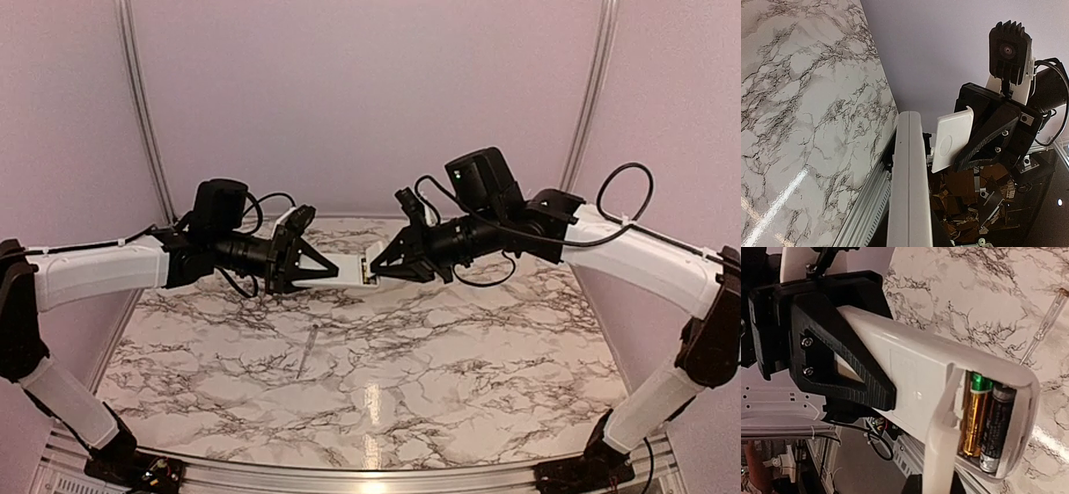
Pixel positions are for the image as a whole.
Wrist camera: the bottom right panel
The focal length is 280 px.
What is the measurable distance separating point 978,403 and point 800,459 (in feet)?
4.558

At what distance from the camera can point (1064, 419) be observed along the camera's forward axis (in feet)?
0.965

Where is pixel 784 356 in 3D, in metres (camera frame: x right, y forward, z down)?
(-0.083, 0.178, -0.009)

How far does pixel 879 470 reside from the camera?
0.633 meters

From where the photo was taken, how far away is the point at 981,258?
40.6 centimetres

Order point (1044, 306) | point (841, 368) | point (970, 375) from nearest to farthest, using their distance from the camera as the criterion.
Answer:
point (970, 375) < point (841, 368) < point (1044, 306)

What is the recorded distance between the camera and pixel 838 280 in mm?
175

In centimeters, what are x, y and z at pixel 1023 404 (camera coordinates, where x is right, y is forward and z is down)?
(4.1, 9.0, 1.2)

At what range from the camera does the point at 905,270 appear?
0.582 meters

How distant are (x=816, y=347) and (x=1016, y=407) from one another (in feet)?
0.387

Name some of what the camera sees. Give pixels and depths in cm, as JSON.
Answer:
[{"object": "golden-orange battery", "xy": [973, 412], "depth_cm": 10.4}, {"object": "dark battery", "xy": [998, 425], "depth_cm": 10.0}]

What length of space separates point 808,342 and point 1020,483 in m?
0.329

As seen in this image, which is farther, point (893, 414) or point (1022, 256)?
point (1022, 256)

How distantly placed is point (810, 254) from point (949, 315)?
33.5 centimetres

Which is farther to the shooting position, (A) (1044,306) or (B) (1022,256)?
(B) (1022,256)

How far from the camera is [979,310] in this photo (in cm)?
41.0

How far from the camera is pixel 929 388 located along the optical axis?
11.7 centimetres

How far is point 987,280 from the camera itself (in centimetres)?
39.7
